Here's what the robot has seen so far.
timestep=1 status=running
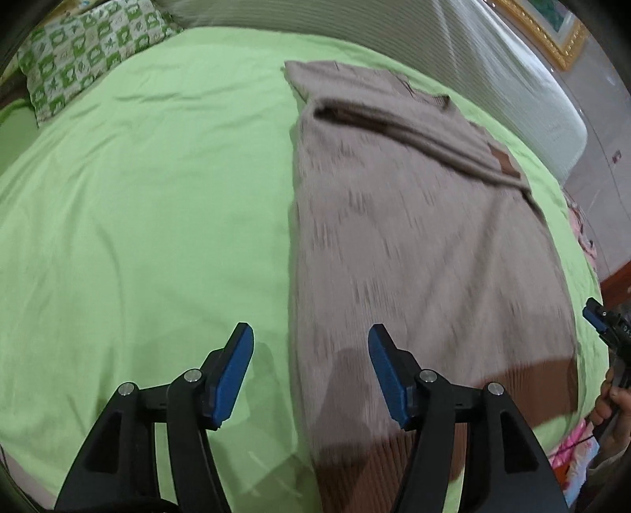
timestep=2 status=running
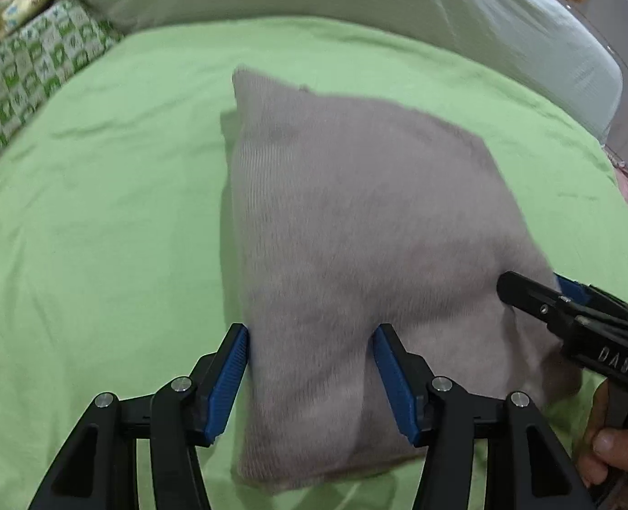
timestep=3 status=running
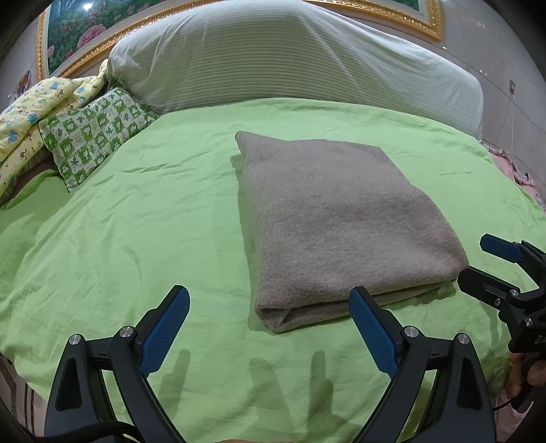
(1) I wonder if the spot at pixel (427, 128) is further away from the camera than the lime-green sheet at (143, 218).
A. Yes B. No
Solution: A
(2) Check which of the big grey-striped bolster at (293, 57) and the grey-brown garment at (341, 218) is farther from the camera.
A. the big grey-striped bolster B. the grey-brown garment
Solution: A
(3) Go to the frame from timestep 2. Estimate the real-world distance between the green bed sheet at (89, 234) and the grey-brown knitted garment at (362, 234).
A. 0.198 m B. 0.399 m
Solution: A
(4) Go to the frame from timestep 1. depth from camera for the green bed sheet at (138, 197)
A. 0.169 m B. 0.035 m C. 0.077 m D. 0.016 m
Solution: A
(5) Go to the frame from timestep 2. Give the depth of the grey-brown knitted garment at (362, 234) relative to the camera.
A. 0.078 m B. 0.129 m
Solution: B
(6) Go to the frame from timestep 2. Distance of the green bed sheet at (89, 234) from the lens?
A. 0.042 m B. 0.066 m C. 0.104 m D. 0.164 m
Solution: D
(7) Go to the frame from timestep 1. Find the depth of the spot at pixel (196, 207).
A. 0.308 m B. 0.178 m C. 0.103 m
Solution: B
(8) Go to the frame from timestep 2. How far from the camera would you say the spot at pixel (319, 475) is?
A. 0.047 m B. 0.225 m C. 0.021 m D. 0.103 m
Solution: D
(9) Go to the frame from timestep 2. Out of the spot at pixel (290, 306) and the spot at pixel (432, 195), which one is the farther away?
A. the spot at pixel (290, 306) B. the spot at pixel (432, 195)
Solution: B
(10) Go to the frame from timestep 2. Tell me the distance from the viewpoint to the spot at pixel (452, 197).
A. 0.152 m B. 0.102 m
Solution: A
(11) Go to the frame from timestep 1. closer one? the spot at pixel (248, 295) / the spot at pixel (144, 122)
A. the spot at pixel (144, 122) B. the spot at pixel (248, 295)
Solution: B
